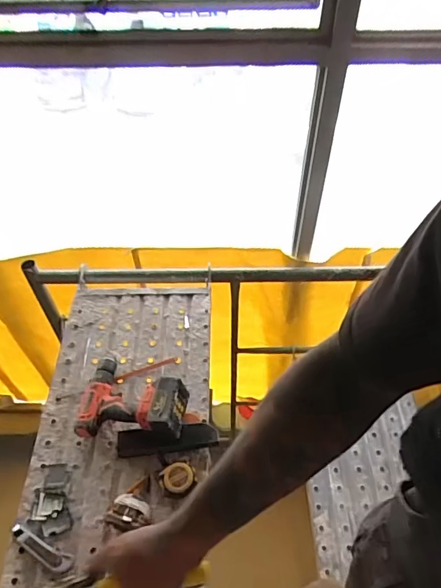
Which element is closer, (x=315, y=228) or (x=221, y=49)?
(x=221, y=49)

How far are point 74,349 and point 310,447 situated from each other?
85.1 cm

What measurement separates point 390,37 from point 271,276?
0.643 meters

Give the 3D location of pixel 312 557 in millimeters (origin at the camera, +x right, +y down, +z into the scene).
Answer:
(472, 1355, 2358)

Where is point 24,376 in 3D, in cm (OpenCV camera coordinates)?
(-103.3, 43.7, 241.9)

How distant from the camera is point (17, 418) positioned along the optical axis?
8.464ft

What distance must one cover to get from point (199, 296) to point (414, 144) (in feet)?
2.593

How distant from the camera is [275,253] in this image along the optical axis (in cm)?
160.2

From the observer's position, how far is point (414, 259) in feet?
1.038

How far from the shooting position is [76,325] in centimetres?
121.1

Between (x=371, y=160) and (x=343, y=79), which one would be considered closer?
(x=343, y=79)

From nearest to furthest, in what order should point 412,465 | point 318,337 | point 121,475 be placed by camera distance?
point 412,465, point 121,475, point 318,337

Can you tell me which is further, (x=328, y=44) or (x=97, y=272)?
(x=97, y=272)

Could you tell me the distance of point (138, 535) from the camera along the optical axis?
17.96 inches

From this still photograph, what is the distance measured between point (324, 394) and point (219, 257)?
1.216 metres

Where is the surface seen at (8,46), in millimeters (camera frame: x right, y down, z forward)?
(-487, -566, 1050)

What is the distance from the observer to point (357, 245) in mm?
1575

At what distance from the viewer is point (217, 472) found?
1.477 feet

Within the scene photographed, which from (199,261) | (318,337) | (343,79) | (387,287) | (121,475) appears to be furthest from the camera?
(318,337)

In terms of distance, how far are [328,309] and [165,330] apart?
0.868 m

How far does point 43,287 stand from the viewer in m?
1.374

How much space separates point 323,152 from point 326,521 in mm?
1028

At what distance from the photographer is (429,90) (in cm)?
120.8
